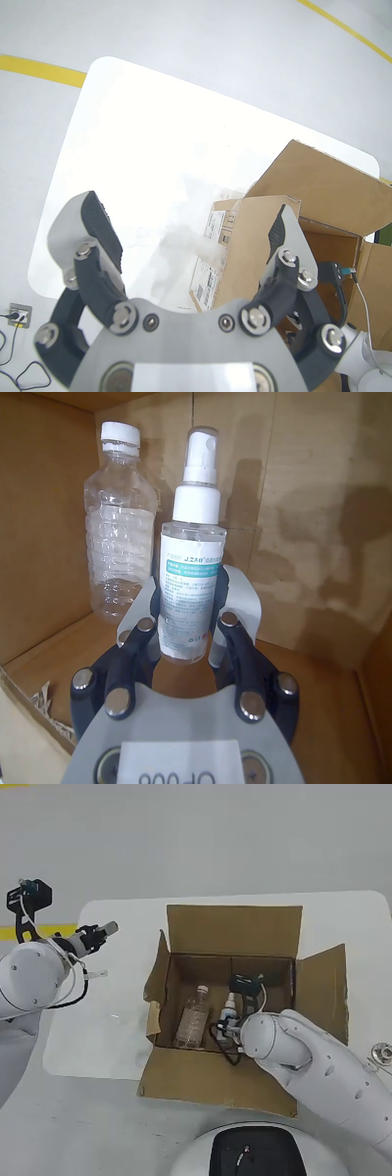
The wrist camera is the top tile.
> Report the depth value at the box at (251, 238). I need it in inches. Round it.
10 inches
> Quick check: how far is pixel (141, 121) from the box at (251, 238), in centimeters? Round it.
37 centimeters
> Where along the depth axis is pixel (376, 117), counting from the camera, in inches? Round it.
61 inches
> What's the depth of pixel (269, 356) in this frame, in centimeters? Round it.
5 centimeters
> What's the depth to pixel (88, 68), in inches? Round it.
39 inches
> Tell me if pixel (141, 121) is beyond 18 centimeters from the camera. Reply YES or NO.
YES
